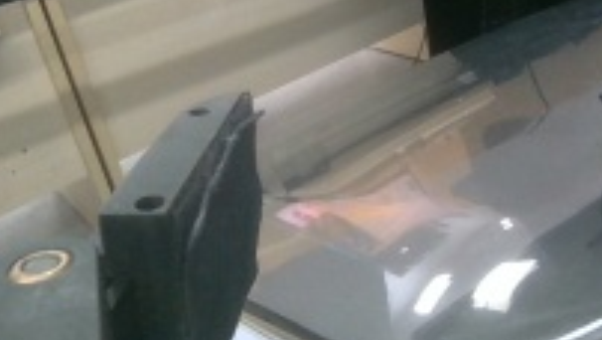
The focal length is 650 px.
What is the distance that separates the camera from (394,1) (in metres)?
1.736

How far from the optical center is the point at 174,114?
4.979 feet

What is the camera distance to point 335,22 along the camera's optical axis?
1663mm

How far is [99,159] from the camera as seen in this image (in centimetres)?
145.1

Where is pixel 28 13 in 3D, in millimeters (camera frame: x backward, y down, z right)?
(-1256, -299, -512)

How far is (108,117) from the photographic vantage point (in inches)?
56.50

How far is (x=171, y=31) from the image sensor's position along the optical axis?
4.716 feet

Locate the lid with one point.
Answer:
(570,234)

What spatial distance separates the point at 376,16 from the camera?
172.4 centimetres

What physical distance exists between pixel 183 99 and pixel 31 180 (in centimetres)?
35.7

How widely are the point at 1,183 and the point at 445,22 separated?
3.157 ft

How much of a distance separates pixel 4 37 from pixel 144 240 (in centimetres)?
130.8

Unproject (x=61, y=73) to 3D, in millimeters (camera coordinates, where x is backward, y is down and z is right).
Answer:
(-1327, -196, -472)

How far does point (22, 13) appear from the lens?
1.247 m

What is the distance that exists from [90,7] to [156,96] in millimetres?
243
